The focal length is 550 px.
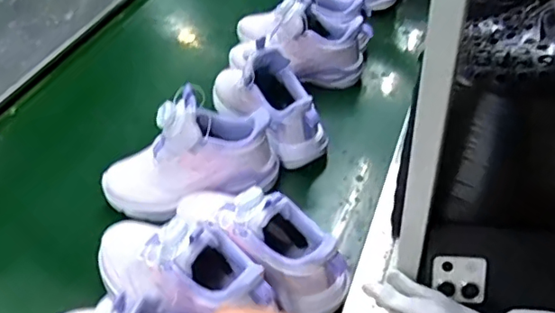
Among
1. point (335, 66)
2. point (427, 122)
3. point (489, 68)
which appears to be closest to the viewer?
point (427, 122)

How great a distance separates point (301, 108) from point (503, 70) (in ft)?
0.80

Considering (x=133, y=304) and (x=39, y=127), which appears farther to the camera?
(x=39, y=127)

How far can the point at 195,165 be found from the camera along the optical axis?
0.62 metres

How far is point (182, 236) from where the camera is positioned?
1.613 feet

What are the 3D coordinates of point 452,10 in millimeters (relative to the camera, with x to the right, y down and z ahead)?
(104, -87, 329)

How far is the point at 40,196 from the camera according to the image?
2.367ft

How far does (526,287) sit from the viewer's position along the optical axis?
1.623 ft

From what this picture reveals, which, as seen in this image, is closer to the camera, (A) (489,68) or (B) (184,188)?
(A) (489,68)

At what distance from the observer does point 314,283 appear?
0.51 metres

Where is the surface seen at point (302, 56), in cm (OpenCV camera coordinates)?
(3.6, -14.4, 79.3)

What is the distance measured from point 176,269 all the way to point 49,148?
15.06 inches

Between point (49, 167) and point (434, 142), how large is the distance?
1.811 ft

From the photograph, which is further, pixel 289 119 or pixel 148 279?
pixel 289 119

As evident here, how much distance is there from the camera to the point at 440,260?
496mm

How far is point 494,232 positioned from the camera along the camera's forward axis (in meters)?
0.49

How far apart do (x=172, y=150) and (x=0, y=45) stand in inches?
18.51

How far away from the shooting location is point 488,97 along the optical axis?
1.514 feet

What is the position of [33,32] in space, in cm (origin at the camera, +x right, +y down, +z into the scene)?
(-41.3, -21.1, 92.9)

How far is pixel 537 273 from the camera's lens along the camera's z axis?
1.621ft

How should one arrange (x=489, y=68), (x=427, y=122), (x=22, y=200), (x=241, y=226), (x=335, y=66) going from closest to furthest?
1. (x=427, y=122)
2. (x=489, y=68)
3. (x=241, y=226)
4. (x=22, y=200)
5. (x=335, y=66)

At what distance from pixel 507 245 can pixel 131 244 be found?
1.172ft

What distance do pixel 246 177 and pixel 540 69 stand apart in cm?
32.4
